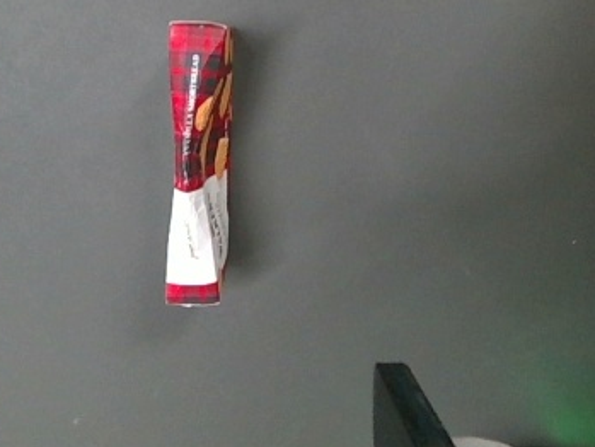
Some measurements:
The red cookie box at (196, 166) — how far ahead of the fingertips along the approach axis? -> 12.7 inches
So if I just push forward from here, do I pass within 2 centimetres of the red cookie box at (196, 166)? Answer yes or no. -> Yes
